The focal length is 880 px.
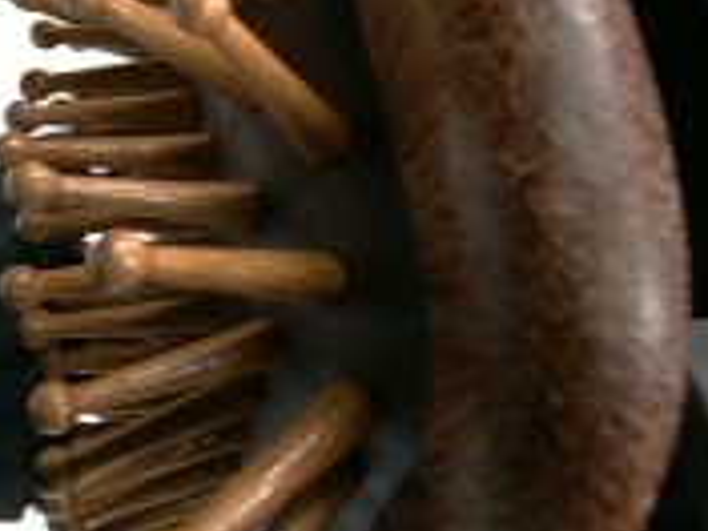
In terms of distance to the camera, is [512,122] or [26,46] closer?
[512,122]

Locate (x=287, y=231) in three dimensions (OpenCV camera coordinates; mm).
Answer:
(-6, -3, 81)

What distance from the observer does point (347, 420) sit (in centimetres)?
7.2

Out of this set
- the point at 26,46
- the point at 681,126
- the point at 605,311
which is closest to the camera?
the point at 605,311

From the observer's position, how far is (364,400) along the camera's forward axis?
2.89 inches

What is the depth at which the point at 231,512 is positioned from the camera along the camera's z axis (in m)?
0.067

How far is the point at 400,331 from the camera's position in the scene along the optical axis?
0.070m

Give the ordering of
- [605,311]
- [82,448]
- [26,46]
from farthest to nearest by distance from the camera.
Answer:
[26,46] > [82,448] > [605,311]

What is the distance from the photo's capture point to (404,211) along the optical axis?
0.069 meters

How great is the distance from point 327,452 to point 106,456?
0.025 meters

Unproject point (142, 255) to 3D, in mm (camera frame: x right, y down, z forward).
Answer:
(-17, -1, 67)

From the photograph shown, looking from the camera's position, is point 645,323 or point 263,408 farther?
point 263,408

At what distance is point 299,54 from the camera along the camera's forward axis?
79mm

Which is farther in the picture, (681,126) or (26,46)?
(681,126)

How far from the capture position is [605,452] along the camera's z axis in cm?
5.9

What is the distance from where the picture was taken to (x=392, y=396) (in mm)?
71

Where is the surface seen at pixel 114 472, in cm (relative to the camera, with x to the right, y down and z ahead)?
(-2.3, 2.0, 8.4)

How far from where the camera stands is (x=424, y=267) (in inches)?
2.46

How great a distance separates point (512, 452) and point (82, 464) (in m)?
0.044

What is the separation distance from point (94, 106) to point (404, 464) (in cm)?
4.9

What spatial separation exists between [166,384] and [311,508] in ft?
0.056
